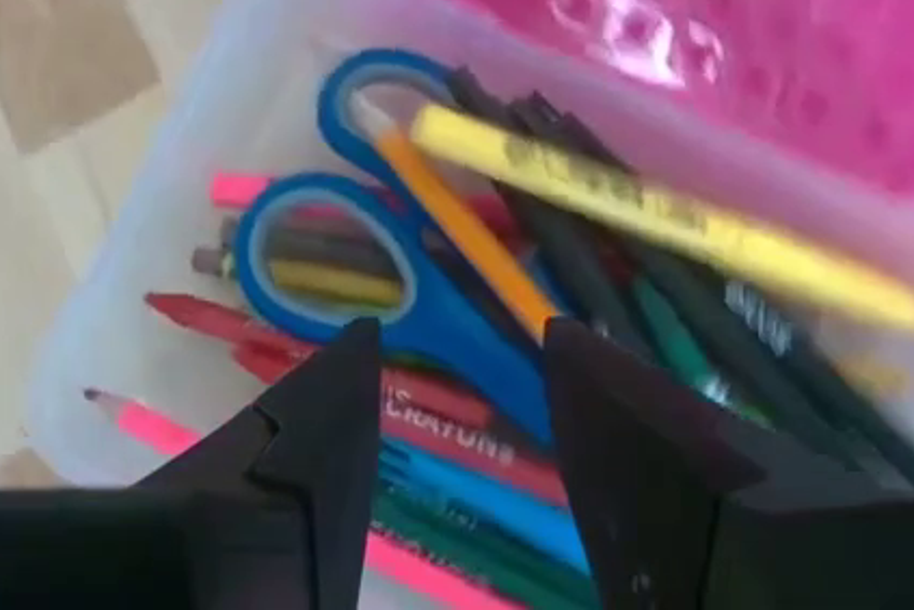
Prompt: gripper has to go right for the yellow marker at (744, 245)? Write 1 for yes and 0 for no.
Response: 1

Prompt: How far away is the scissors at (435, 327) from the hand's fingertips in centimetres? No need to be exact.
Response: 6 cm.

Prompt: Tell me the along-axis distance from the gripper's tips to the yellow marker at (744, 245). (Unit: centimetres) No need to be exact.
Response: 5 cm.

